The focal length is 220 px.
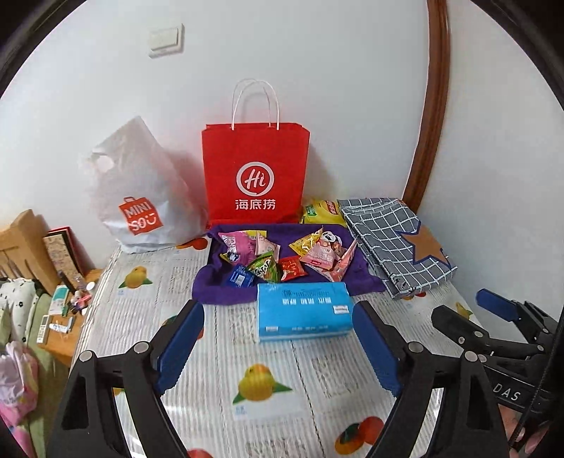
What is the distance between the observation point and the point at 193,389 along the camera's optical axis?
0.248 meters

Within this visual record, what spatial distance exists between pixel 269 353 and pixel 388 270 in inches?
11.48

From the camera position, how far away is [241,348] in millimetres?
314

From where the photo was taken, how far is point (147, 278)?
0.407 meters

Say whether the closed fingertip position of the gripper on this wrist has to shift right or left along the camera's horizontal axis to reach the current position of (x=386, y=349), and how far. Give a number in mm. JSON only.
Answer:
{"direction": "right", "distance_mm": 45}

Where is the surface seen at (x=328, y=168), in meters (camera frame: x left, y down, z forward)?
(-0.148, -0.225, 0.596)

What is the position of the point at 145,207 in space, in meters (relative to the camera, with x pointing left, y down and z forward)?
(0.286, -0.081, 0.401)

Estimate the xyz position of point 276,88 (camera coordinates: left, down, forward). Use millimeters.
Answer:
(4, -381, 428)

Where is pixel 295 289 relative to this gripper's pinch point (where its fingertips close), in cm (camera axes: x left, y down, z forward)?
(-2.8, 3.7, 21.2)

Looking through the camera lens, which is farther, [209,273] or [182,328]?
[209,273]

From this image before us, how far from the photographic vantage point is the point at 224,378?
0.270 meters

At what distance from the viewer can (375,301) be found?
40.0cm

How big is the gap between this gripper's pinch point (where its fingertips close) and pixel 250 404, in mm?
219

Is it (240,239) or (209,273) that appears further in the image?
(240,239)

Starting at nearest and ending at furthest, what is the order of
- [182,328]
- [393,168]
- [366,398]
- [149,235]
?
[182,328] → [366,398] → [149,235] → [393,168]

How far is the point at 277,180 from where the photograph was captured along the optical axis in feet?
1.551

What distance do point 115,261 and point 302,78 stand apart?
65.5cm

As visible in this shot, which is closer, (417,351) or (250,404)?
(417,351)

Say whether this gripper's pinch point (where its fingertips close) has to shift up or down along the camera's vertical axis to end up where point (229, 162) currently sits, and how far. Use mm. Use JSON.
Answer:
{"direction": "up", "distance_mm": 210}

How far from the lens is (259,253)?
0.430m

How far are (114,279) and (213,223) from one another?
282 millimetres

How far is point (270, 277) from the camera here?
1.294 ft

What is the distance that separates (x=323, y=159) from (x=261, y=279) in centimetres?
38.4

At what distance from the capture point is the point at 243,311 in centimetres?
37.1

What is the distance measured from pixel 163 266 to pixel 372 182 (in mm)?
661

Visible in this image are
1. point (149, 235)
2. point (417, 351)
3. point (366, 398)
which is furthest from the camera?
point (149, 235)

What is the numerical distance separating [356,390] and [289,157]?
456 millimetres
